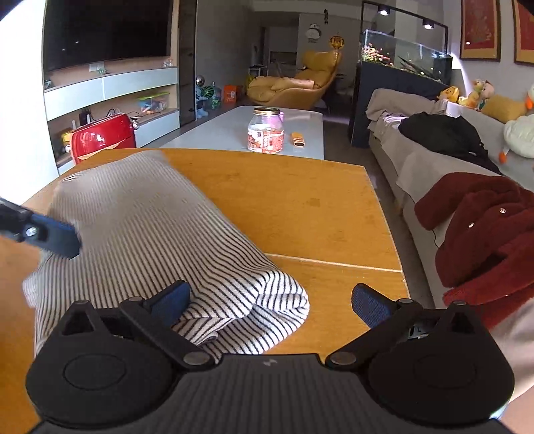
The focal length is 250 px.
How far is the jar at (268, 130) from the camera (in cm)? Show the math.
Real size: about 11.5 cm
Edge pixels: (247, 129), (283, 131)
Size in the image = sqrt((283 - 247)^2 + (131 - 129)^2) = 36 px
Distance = focal length * real size / size in the image = 250 * 11.5 / 36 = 79.9 cm
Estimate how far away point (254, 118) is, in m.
0.746
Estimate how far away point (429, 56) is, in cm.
170.5
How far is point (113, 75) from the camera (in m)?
1.459
